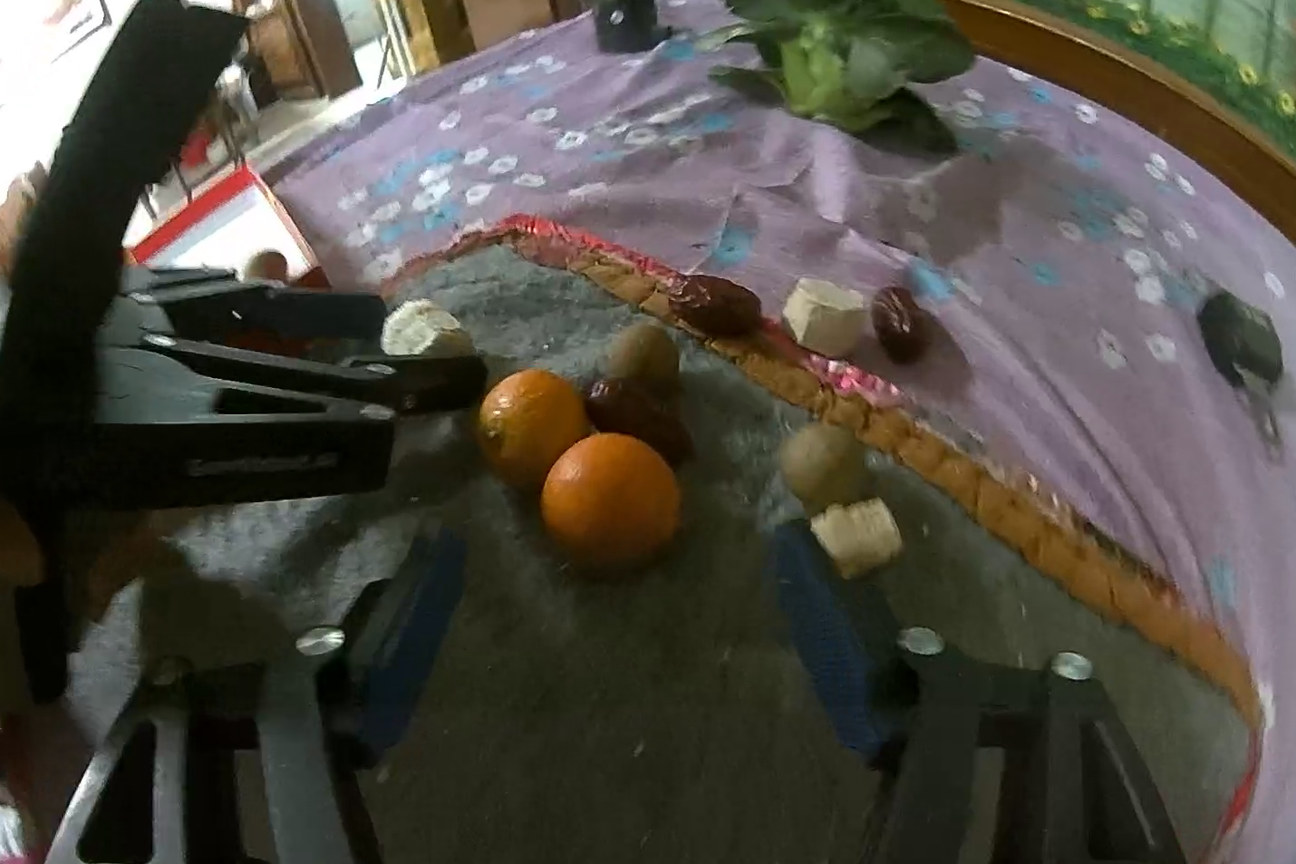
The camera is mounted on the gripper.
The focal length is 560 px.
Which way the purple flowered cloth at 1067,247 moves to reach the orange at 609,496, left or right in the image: left.
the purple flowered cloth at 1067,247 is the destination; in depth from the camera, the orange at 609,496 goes farther
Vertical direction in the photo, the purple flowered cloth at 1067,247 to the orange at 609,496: down.
